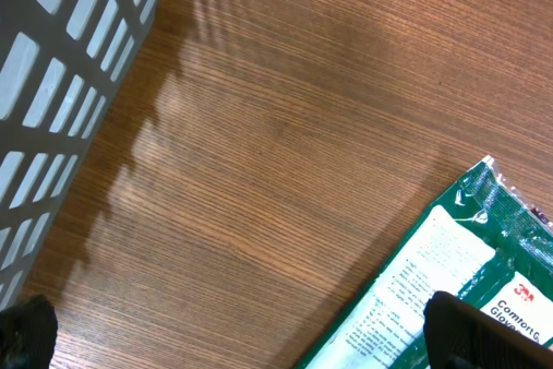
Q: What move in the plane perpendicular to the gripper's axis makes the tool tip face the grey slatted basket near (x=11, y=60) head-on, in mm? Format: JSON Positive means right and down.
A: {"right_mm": -66, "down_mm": -61}
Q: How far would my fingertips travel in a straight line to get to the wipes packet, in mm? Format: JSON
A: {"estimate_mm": 230}
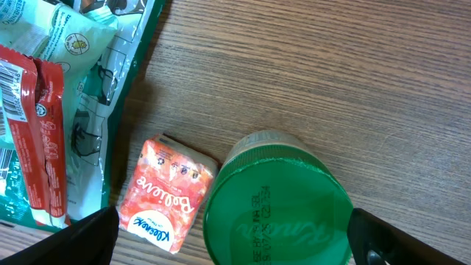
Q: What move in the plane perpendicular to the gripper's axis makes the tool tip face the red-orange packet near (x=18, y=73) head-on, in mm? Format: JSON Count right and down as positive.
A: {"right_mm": -107, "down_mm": -48}
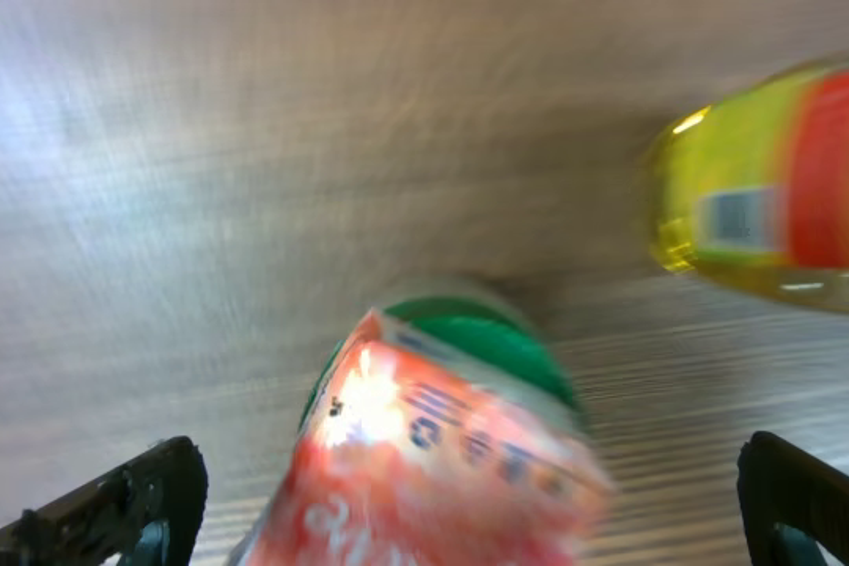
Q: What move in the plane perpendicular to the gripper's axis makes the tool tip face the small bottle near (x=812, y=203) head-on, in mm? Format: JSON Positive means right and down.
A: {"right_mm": 72, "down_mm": -41}
